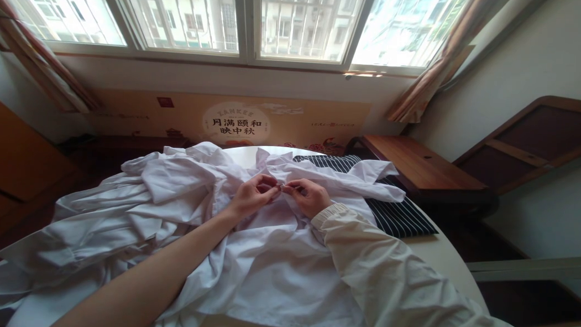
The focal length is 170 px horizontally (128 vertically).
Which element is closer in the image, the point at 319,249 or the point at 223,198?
the point at 319,249

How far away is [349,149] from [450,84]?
0.883 m

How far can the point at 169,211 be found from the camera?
1.119ft

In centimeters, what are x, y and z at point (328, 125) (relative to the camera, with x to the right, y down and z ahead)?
(32.5, -42.8, 150.0)

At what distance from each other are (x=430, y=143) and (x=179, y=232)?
65.68 inches

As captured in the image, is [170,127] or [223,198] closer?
[223,198]

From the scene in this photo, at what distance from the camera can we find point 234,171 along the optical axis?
0.452 metres

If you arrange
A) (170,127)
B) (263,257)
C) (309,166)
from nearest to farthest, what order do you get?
(263,257) → (309,166) → (170,127)

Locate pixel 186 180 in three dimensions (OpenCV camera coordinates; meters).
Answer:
(-0.235, 0.050, 0.383)

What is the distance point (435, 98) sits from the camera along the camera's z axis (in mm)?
1324

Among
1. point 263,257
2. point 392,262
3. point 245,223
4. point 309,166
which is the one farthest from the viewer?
point 309,166

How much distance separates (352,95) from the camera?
1.329 meters

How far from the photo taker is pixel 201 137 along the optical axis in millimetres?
1458

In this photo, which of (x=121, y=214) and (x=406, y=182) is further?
(x=406, y=182)

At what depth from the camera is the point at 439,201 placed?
1.029 m

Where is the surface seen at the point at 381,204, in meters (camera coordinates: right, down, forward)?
(0.230, 0.137, 0.470)

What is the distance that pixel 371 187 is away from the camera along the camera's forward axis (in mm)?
465

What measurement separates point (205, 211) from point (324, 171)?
1.167ft

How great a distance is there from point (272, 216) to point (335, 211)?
0.148 meters

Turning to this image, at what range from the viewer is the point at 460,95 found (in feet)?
4.196

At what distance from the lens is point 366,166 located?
0.557 metres

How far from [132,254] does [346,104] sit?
1540 millimetres

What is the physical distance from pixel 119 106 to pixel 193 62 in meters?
0.719
